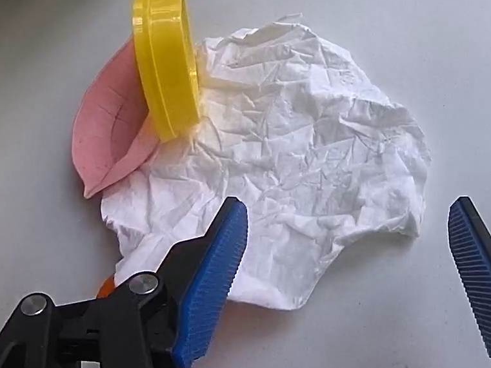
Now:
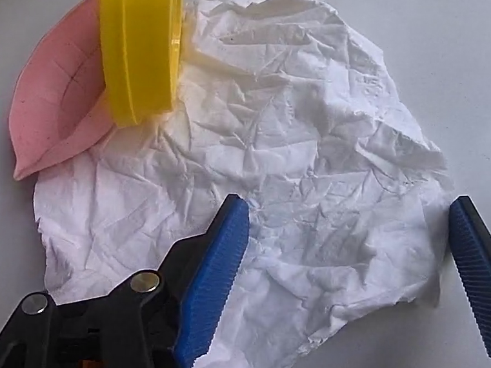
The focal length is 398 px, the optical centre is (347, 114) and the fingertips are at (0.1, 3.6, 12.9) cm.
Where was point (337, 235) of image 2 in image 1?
[337, 192]
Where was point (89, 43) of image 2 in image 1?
[124, 88]
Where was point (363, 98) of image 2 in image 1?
[341, 87]
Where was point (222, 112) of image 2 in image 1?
[239, 118]
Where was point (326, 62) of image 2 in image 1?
[308, 67]
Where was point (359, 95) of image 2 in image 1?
[337, 85]
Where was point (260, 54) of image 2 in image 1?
[260, 70]
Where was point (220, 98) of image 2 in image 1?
[236, 108]
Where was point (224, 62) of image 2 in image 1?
[234, 81]
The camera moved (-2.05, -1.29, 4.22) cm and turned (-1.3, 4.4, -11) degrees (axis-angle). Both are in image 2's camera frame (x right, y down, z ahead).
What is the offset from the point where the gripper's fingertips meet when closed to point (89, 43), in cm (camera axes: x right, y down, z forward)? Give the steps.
Match in image 1: (124, 88)
Lens distortion: too large to triangulate
Depth by eye: about 15.4 cm
Right of the camera: about -12.0 cm
Down from the camera: about -3.3 cm
From the fingertips = (right, down, depth) - fingertips = (-12.0, -3.3, 15.4) - (0.1, 3.6, 12.9) = (-12.1, -6.9, 2.5) cm
Between the fingers? no
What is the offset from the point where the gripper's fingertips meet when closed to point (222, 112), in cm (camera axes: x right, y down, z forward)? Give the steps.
Match in image 1: (239, 118)
Lens distortion: small
With the camera's turn undone = (239, 118) rotated by (1.3, -4.4, 11) degrees = (208, 85)
Parallax in y = 85 - 112 = -27 px
Pixels from centre = 85 - 114 = -29 px
Depth = (focal length * move down - pixels from centre * move ahead) / parallax = (398 * (-1.29) - (-29) * 4.22) / (-27) = (-513.42 - (-122.38)) / (-27) = -391.04 / (-27) = 14.5 cm
Right of the camera = (x - centre x) * depth / focal length = (222 - 347) * 14.5 / 398 = -4.6 cm
Down from the camera = (y - centre y) * depth / focal length = (112 - 114) * 14.5 / 398 = -0.1 cm
From the fingertips = (right, down, depth) - fingertips = (-4.6, -0.1, 14.5) - (0.1, 3.6, 12.9) = (-4.7, -3.7, 1.6) cm
Between the fingers? no
